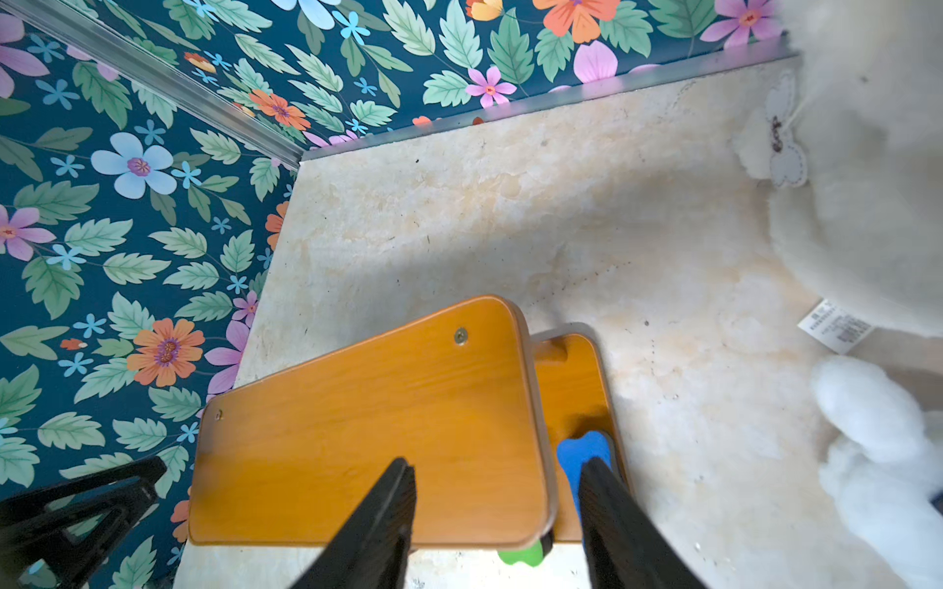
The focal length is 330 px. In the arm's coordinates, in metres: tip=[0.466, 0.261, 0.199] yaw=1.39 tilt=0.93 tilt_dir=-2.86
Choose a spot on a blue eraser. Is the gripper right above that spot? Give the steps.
Blue eraser: at (578, 451)
Spot straight below the gripper: (538, 460)
Error right in the picture ≈ -0.019 m, after correcting for the viewing angle (in raw pixels, the point is right of the landing spot)
Error up in the picture ≈ -0.008 m, after correcting for the viewing angle (in raw pixels, the point is above the landing spot)
Picture right, in the arm's axes = (cos(yaw), sin(yaw)) = (cos(1.39), sin(1.39)) = (0.180, 0.984)
Picture up, in the arm's axes = (-sin(yaw), cos(yaw)) = (-0.984, 0.180)
Move = error right × picture right + error up × picture up = -0.019 × (0.180, 0.984) + (-0.008) × (-0.984, 0.180) = (0.004, -0.020) m
New position = tip + move = (0.466, 0.261) + (0.004, -0.020) = (0.470, 0.241) m
Distance to move = √(0.004² + (-0.020)²) = 0.02040 m
Lined up (within 0.02 m)? 0.02040 ≥ 0.02, so no
